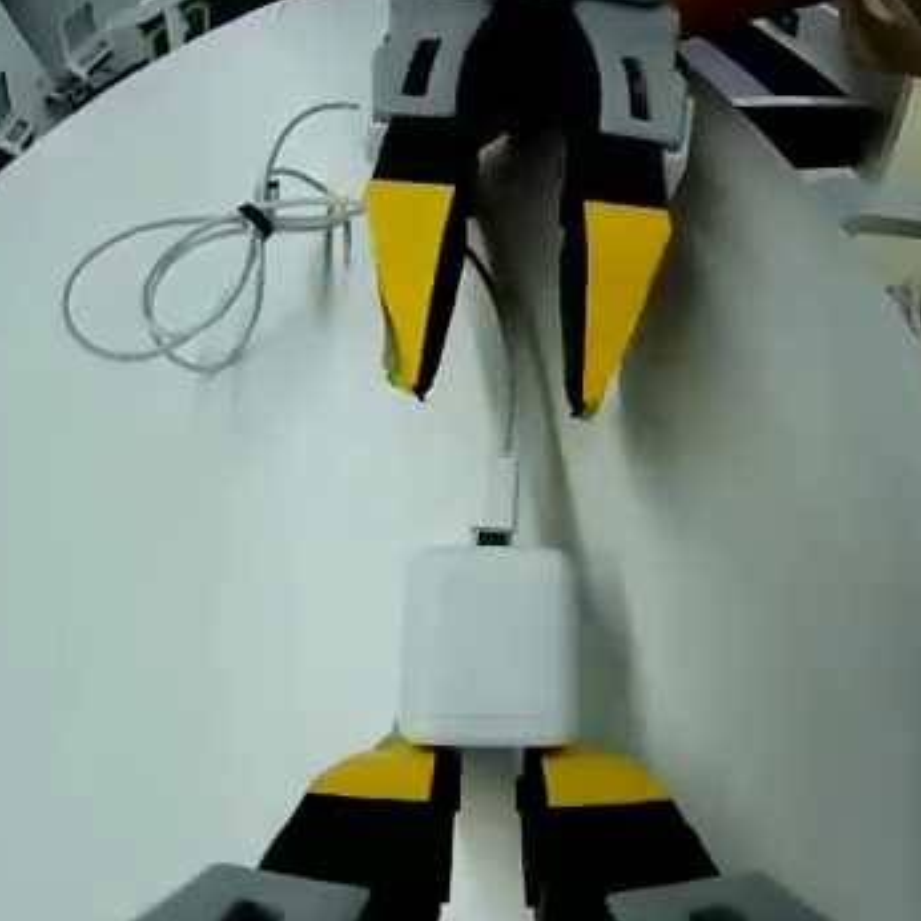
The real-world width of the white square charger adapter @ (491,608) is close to 3.1 centimetres.
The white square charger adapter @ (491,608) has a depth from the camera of 10.1 centimetres.
